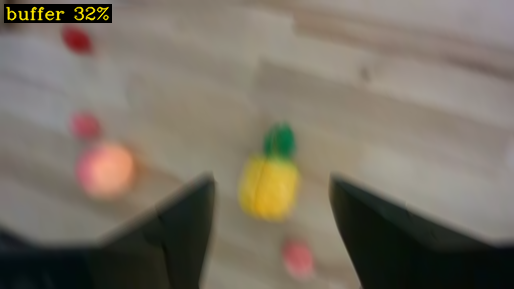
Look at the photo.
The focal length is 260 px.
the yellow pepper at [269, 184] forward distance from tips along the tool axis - 8.6 cm
